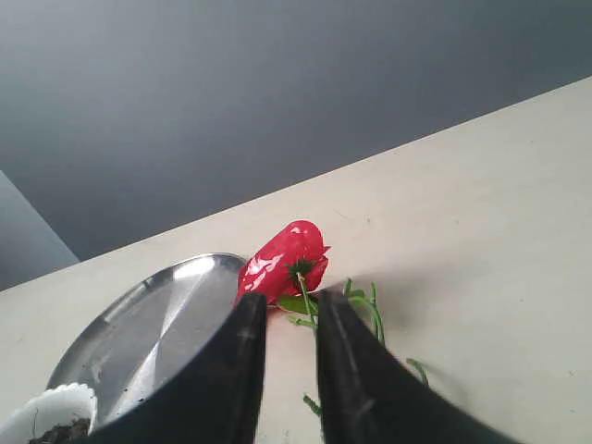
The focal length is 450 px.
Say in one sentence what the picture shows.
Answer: The picture shows a robot gripper's view of a pale table with a red, green-stemmed object, a round metal plate and a partly visible white container.
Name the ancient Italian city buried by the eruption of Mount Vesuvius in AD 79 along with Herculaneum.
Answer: Pompeii
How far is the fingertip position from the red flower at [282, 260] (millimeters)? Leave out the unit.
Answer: 268
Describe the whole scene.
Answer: A red, flower-like object with green stems lies on a pale tabletop beside a round silver plate or tray. A white container with dark contents is partly in view at the lower left, and blurred dark gripper fingers reach in from the bottom. The background behind the table is plain grey.
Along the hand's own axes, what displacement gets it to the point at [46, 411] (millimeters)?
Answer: left 196; down 212; forward 187
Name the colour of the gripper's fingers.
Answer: Black or very dark
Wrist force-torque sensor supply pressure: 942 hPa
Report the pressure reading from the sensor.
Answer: The pressure reading is 942 hPa.
